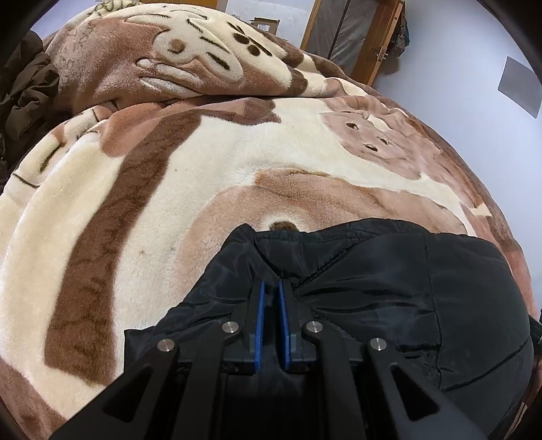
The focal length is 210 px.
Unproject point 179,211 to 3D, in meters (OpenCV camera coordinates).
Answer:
(-0.076, -0.018, 0.166)

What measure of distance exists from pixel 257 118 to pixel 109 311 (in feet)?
1.049

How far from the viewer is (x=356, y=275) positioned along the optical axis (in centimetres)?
15.2

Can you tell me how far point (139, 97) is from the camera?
9.66 inches

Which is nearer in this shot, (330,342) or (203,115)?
(330,342)

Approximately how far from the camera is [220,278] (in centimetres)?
14.0

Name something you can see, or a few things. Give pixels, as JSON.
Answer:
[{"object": "black padded jacket", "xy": [389, 287]}, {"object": "dark brown garment", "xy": [26, 91]}]

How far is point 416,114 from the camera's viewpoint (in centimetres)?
129.0

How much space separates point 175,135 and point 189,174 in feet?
0.277

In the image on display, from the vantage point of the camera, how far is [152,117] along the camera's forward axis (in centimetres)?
25.9

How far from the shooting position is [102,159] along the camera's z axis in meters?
0.180

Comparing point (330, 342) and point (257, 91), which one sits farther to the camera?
point (257, 91)

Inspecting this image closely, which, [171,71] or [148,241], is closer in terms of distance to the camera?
[148,241]

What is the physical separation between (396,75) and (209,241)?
254.1cm

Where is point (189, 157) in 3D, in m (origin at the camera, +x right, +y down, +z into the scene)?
(-0.086, -0.083, 0.207)

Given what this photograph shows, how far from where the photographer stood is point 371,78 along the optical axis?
1374mm

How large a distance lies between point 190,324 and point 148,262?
0.058 m

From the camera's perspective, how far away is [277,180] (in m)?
0.213
